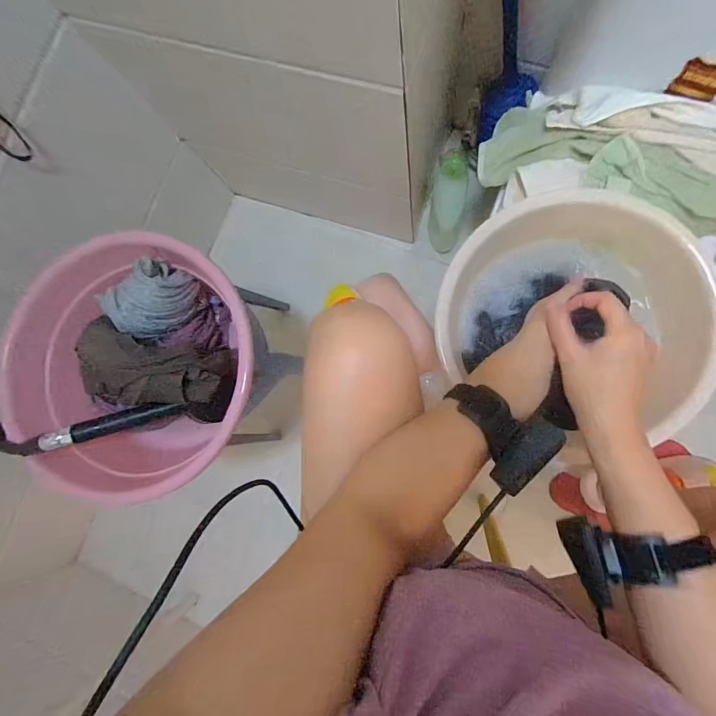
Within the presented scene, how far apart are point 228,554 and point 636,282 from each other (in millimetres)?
700

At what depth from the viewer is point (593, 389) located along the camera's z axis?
1.054ft

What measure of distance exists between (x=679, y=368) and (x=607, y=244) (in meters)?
0.198

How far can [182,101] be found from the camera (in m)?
0.896

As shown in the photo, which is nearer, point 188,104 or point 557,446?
point 557,446

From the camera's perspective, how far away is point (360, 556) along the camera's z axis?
0.924ft

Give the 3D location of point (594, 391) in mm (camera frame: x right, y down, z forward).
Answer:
(214, 31, 320)

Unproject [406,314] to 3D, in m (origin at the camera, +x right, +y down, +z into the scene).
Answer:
(0.122, -0.104, 0.893)

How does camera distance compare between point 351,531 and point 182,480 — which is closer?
point 351,531

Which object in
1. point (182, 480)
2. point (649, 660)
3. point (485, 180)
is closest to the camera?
point (649, 660)

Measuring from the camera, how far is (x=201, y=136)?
3.189 ft

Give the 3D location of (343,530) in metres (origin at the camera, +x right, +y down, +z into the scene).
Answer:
(-0.010, 0.135, 0.291)

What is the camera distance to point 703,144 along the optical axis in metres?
0.497

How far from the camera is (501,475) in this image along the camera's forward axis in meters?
0.314

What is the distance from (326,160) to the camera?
104.7cm

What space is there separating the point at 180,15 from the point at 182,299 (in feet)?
2.281

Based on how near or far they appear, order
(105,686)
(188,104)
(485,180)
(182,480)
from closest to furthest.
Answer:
(105,686) < (182,480) < (485,180) < (188,104)

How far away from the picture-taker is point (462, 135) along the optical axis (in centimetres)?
89.6

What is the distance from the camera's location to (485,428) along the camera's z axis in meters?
0.325

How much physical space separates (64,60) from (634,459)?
41.41 inches

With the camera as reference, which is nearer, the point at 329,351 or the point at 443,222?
the point at 329,351

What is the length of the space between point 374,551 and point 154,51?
101.7cm

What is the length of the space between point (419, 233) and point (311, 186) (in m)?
0.346
